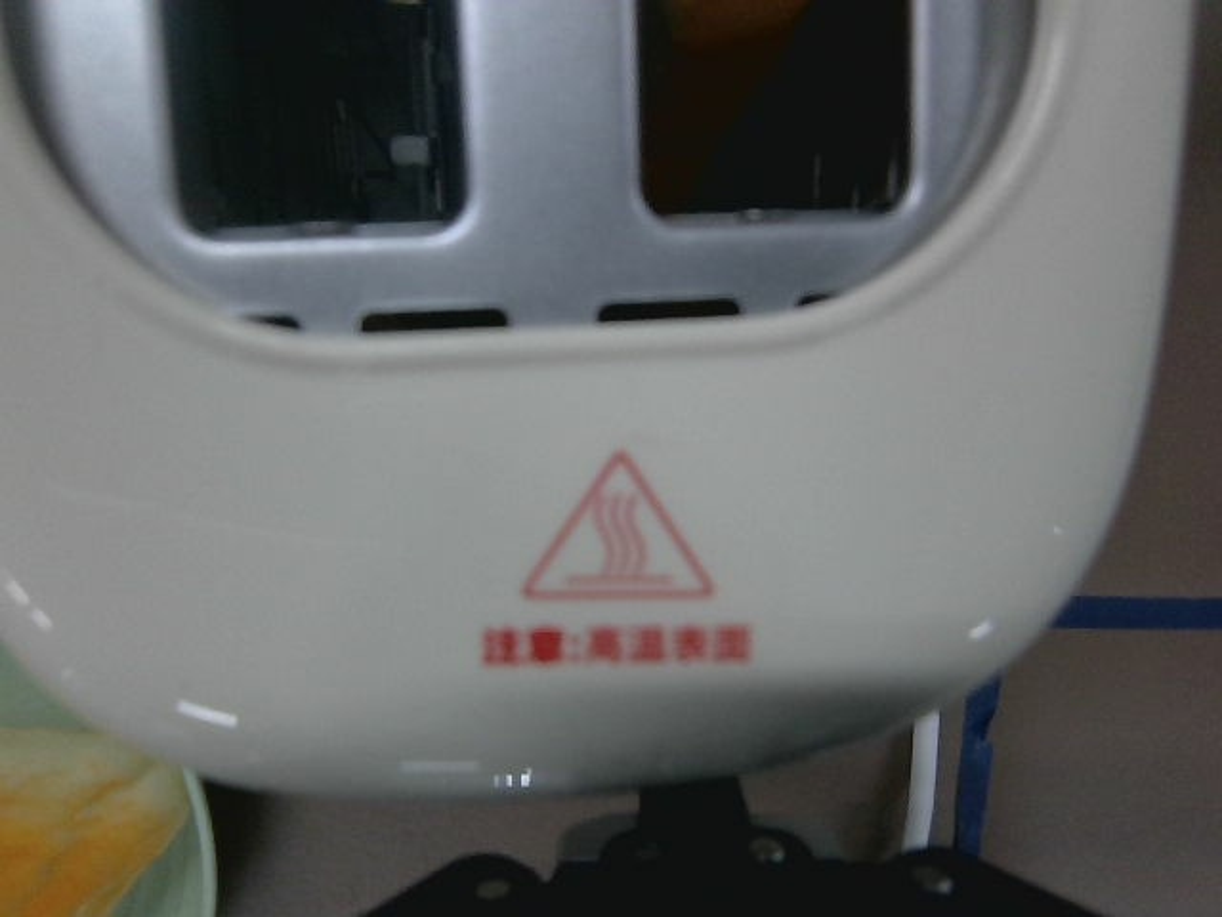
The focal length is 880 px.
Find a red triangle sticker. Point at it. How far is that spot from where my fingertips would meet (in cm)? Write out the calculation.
Where the fingertips would meet: at (681, 784), depth ≈ 16.0 cm
Red triangle sticker: at (617, 549), depth ≈ 9.9 cm
Forward = object depth - fingertip depth = 9.9 - 16.0 = -6.1 cm
Right of the fingertips ≈ -1.1 cm
Down from the fingertips ≈ -4.9 cm
Straight-line distance = √(forward² + right² + down²) = √((-6.1)² + (-1.1)² + (-4.9)²) = 7.9 cm
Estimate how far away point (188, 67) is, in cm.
11.0
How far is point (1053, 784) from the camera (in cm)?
31.7
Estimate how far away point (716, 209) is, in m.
0.142
